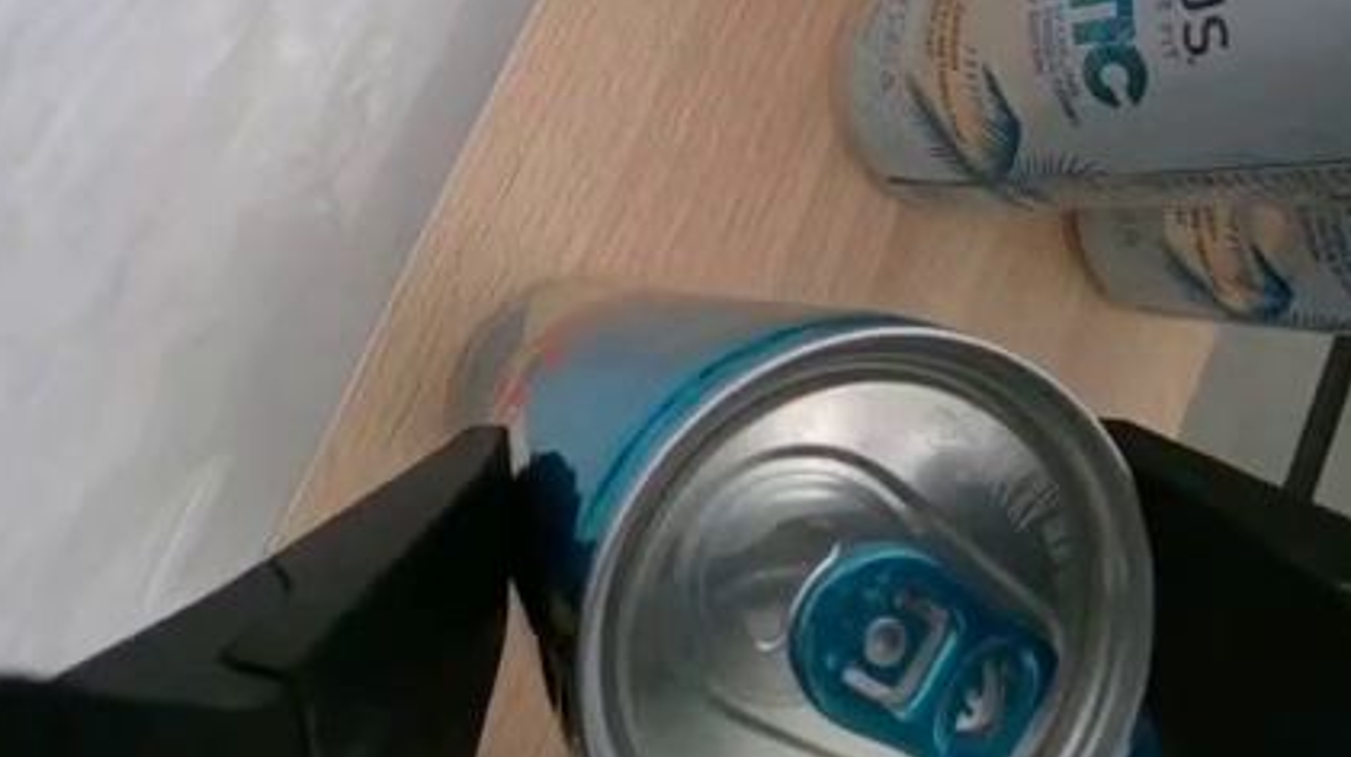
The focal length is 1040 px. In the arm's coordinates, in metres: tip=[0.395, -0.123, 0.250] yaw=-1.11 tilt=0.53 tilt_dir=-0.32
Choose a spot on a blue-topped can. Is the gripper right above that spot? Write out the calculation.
Blue-topped can: at (845, 620)
Where the gripper would land: (791, 486)
Offset right in the picture ≈ -0.008 m (measured in the arm's xy plane; from this camera angle, the point appears right of the landing spot)
Offset up in the picture ≈ -0.007 m
Picture right, in the arm's axes = (cos(yaw), sin(yaw)) = (cos(-1.11), sin(-1.11)) = (0.445, -0.896)
Picture up, in the arm's axes = (-sin(yaw), cos(yaw)) = (0.896, 0.445)
Move = offset right × picture right + offset up × picture up = -0.008 × (0.445, -0.896) + (-0.007) × (0.896, 0.445) = (-0.010, 0.004) m
Target = tip + move = (0.395, -0.123) + (-0.010, 0.004) = (0.385, -0.119) m
Length of the move = √((-0.010)² + 0.004²) = 0.011 m
Lined up (within 0.02 m)? 0.011 < 0.02, so yes
